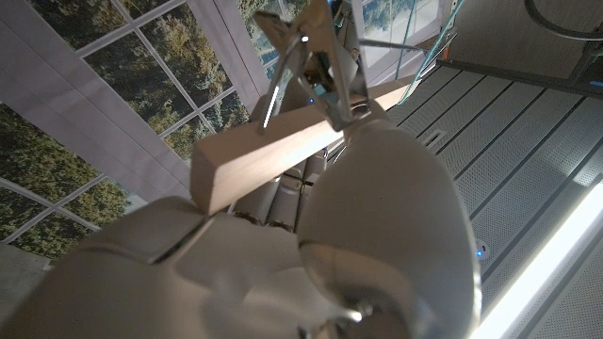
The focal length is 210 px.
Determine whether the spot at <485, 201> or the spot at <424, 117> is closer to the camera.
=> spot at <485, 201>
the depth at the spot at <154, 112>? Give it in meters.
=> 0.52
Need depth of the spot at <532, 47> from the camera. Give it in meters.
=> 1.44
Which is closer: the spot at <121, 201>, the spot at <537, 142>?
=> spot at <121, 201>
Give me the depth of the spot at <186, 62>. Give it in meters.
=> 0.51
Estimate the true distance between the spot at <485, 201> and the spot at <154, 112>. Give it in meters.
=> 1.60
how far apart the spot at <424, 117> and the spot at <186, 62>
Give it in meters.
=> 1.74
